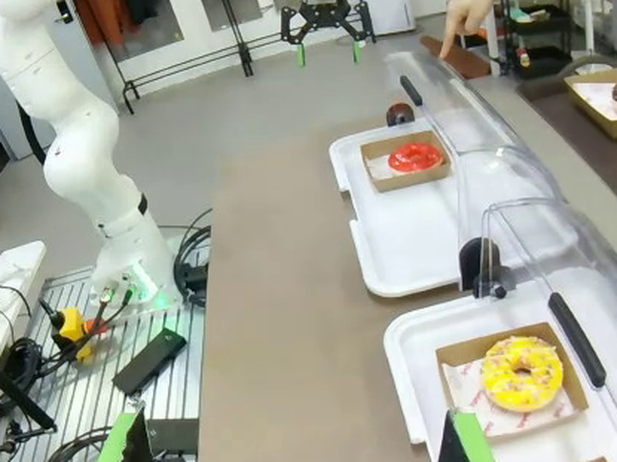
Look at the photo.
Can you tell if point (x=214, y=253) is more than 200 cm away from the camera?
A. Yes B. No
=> B. No
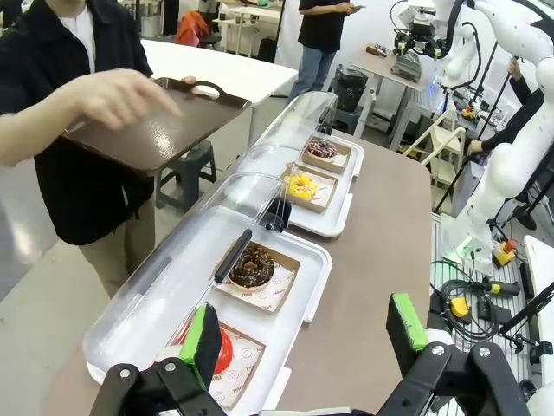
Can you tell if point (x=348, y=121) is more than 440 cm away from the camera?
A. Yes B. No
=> B. No
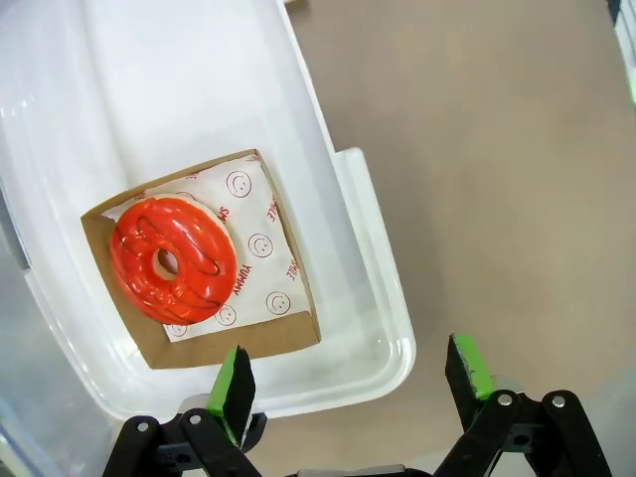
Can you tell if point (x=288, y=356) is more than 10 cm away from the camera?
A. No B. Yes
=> B. Yes
